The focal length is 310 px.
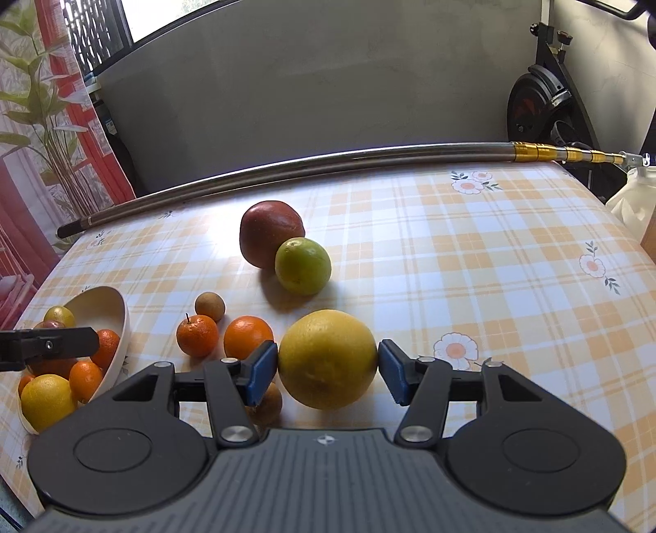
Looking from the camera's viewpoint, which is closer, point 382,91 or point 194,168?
point 382,91

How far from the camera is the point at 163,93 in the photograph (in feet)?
3.939

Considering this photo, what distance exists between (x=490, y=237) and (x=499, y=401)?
0.237 meters

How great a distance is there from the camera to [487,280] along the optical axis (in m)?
0.226

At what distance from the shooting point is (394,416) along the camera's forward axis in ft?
0.550

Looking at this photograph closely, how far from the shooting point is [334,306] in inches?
9.59

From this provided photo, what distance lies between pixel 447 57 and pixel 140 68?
148.0 centimetres

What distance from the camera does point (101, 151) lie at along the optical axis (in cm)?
79.1

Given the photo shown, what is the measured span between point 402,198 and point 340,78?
110.6cm

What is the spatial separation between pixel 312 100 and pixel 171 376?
4.590 ft

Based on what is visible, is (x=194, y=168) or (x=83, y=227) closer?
(x=83, y=227)

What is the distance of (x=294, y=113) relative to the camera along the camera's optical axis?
1.274 meters

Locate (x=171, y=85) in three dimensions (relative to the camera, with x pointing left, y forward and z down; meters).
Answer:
(0.769, 1.178, -0.926)

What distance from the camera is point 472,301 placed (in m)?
0.215

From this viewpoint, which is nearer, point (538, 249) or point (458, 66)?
point (538, 249)

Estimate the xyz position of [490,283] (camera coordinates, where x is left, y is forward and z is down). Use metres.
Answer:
(-0.134, 0.223, 0.009)

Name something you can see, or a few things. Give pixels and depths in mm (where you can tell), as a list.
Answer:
- red apple (270, 233): 257 mm
- green citrus (302, 267): 234 mm
- small brown fruit (210, 306): 245 mm
- white bag (635, 197)
- big yellow citrus (328, 359): 120 mm

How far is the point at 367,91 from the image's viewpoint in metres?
1.170
